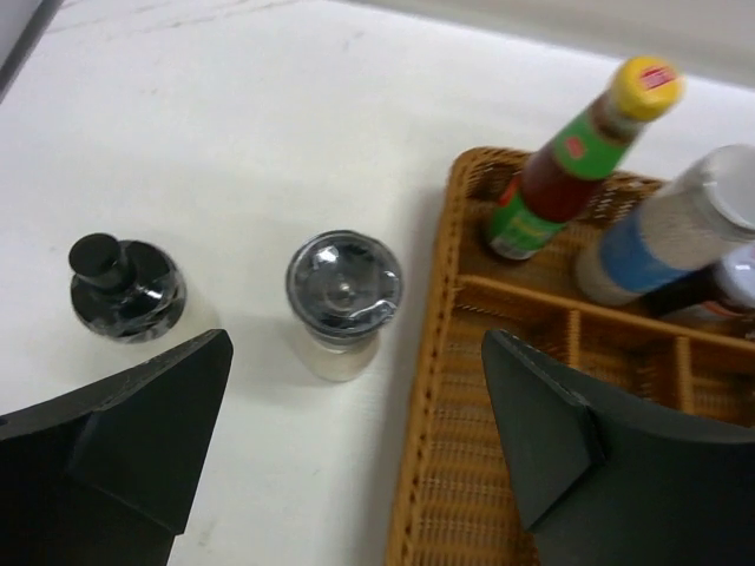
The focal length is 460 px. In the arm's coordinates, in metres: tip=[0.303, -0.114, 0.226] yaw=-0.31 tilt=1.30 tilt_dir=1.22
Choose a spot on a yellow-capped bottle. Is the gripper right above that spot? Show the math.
Yellow-capped bottle: pixel (562, 176)
Where the gripper would land: (322, 426)
Error right in the image ~ 0.138 m
Error up in the image ~ 0.137 m
Image right, in the arm's axes = (cos(yaw), sin(yaw)) = (cos(-0.31), sin(-0.31)) = (0.952, -0.305)
Image up, in the arm's axes = (-sin(yaw), cos(yaw)) = (0.305, 0.952)
Move = error right * image right + error up * image up = 0.138 * (0.952, -0.305) + 0.137 * (0.305, 0.952) = (0.173, 0.088) m
Goal = tip + move = (0.303, -0.114) + (0.173, 0.088) = (0.476, -0.026) m
Distance to move = sqrt(0.173**2 + 0.088**2) = 0.194 m
Lined up (within 0.02 m)? 0.194 >= 0.02, so no
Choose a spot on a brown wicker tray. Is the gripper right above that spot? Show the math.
Brown wicker tray: pixel (454, 512)
Where the gripper would land: (322, 426)
Error right in the image ~ 0.094 m
Error up in the image ~ -0.058 m
Image right, in the arm's axes = (cos(yaw), sin(yaw)) = (cos(-0.31), sin(-0.31)) = (0.952, -0.305)
Image up, in the arm's axes = (-sin(yaw), cos(yaw)) = (0.305, 0.952)
Move = error right * image right + error up * image up = 0.094 * (0.952, -0.305) + (-0.058) * (0.305, 0.952) = (0.072, -0.084) m
Goal = tip + move = (0.303, -0.114) + (0.072, -0.084) = (0.375, -0.198) m
Distance to move = sqrt(0.072**2 + (-0.084)**2) = 0.111 m
Lined up (within 0.02 m)? 0.111 >= 0.02, so no
